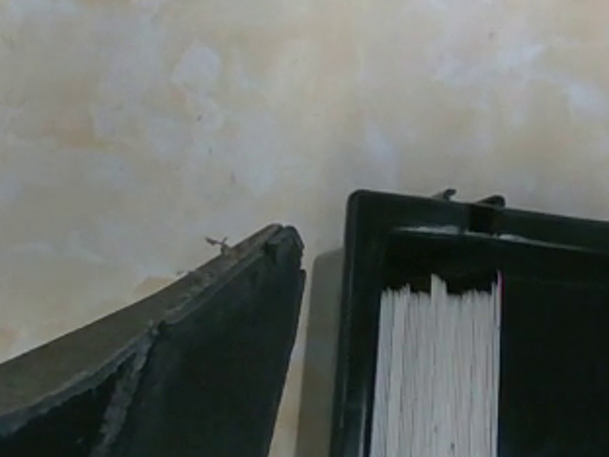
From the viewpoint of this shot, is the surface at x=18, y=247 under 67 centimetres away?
Yes
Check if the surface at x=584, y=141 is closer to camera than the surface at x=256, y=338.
No
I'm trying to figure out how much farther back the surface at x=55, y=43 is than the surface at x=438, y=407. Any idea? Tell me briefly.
The surface at x=55, y=43 is farther by 4.7 centimetres.
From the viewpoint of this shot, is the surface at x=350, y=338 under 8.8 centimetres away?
No
